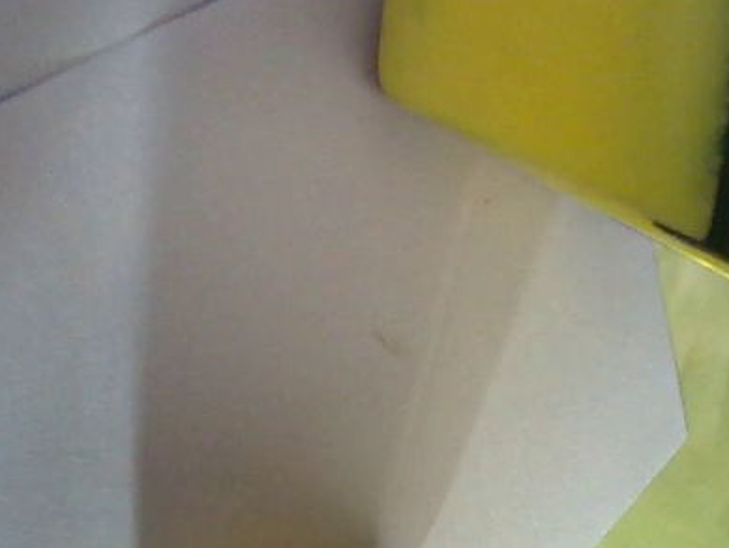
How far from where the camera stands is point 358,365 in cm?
8.5

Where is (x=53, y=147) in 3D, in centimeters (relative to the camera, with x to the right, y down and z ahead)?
(-2.6, -1.0, 6.2)

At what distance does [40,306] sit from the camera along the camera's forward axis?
0.208ft

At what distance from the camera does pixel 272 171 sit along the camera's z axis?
0.075 metres

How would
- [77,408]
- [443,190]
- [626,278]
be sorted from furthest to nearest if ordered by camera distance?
[626,278] > [443,190] > [77,408]

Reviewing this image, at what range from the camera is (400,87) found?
75mm

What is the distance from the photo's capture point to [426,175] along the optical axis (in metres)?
0.087

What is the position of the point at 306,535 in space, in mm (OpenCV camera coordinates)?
(-7, 30, 84)

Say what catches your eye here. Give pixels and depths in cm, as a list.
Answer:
- paper (253, 348): 7.6 cm

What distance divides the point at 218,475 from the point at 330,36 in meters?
0.047

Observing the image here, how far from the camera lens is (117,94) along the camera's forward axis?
65 millimetres

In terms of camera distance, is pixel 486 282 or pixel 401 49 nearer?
pixel 401 49

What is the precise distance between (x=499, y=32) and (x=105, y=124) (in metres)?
0.035

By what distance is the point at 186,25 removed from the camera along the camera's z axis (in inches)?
2.67

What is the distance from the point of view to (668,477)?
131 millimetres

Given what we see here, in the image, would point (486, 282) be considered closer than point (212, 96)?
No
